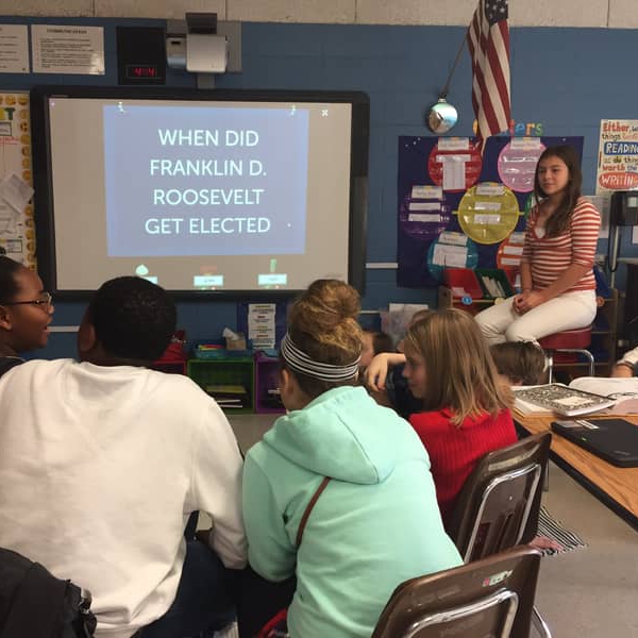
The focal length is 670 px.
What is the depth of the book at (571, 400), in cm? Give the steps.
Edge pixels: (513, 392), (616, 402)
Physical size ≈ 31.5 cm
Apparent size = √((616 - 513)² + (402 - 392)²) = 103 px
Distance = focal length · physical size / apparent size = 670 · 31.5 / 103 = 204.9 cm
